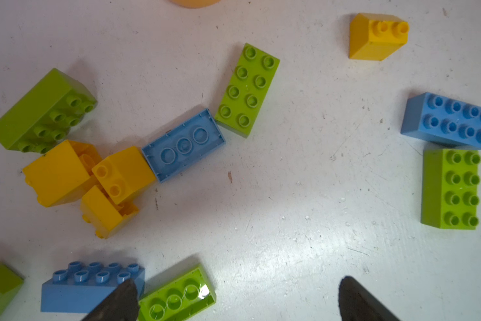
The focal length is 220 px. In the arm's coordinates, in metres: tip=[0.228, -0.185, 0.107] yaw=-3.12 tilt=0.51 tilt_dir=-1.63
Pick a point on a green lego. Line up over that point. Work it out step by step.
Green lego: pixel (36, 123)
Where the gripper would land: (228, 235)
Gap right in the picture ≈ -0.142 m
Gap up in the picture ≈ 0.086 m
Picture right, in the arm's axes = (cos(yaw), sin(yaw)) = (cos(-3.12), sin(-3.12)) = (-1.000, -0.022)
Picture up, in the arm's axes = (-sin(yaw), cos(yaw)) = (0.022, -1.000)
Move = gap right · picture right + gap up · picture up = -0.142 · (-1.000, -0.022) + 0.086 · (0.022, -1.000) = (0.144, -0.083) m
Target = tip + move = (0.228, -0.185) + (0.144, -0.083) = (0.372, -0.268) m
Distance to move = √(0.144² + (-0.083)²) = 0.166 m
Lined up to begin with (within 0.02 m)? 0.166 ≥ 0.02, so no
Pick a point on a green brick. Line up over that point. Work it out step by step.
Green brick: pixel (256, 69)
Where the gripper would land: (228, 235)
Gap right in the picture ≈ 0.023 m
Gap up in the picture ≈ 0.130 m
Picture right, in the arm's axes = (cos(yaw), sin(yaw)) = (cos(-3.12), sin(-3.12)) = (-1.000, -0.022)
Picture up, in the arm's axes = (-sin(yaw), cos(yaw)) = (0.022, -1.000)
Move = gap right · picture right + gap up · picture up = 0.023 · (-1.000, -0.022) + 0.130 · (0.022, -1.000) = (-0.020, -0.131) m
Target = tip + move = (0.228, -0.185) + (-0.020, -0.131) = (0.208, -0.316) m
Distance to move = √((-0.020)² + (-0.131)²) = 0.133 m
Lined up to begin with (within 0.02 m)? 0.133 ≥ 0.02, so no
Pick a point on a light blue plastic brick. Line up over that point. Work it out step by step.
Light blue plastic brick: pixel (195, 138)
Where the gripper would land: (228, 235)
Gap right in the picture ≈ -0.028 m
Gap up in the picture ≈ 0.080 m
Picture right, in the arm's axes = (cos(yaw), sin(yaw)) = (cos(-3.12), sin(-3.12)) = (-1.000, -0.022)
Picture up, in the arm's axes = (-sin(yaw), cos(yaw)) = (0.022, -1.000)
Move = gap right · picture right + gap up · picture up = -0.028 · (-1.000, -0.022) + 0.080 · (0.022, -1.000) = (0.030, -0.079) m
Target = tip + move = (0.228, -0.185) + (0.030, -0.079) = (0.258, -0.264) m
Distance to move = √(0.030² + (-0.079)²) = 0.085 m
Lined up to begin with (within 0.02 m)? 0.085 ≥ 0.02, so no
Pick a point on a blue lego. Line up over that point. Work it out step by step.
Blue lego: pixel (449, 122)
Where the gripper would land: (228, 235)
Gap right in the picture ≈ 0.183 m
Gap up in the picture ≈ 0.089 m
Picture right, in the arm's axes = (cos(yaw), sin(yaw)) = (cos(-3.12), sin(-3.12)) = (-1.000, -0.022)
Picture up, in the arm's axes = (-sin(yaw), cos(yaw)) = (0.022, -1.000)
Move = gap right · picture right + gap up · picture up = 0.183 · (-1.000, -0.022) + 0.089 · (0.022, -1.000) = (-0.181, -0.093) m
Target = tip + move = (0.228, -0.185) + (-0.181, -0.093) = (0.047, -0.278) m
Distance to move = √((-0.181)² + (-0.093)²) = 0.203 m
Lined up to begin with (within 0.02 m)? 0.203 ≥ 0.02, so no
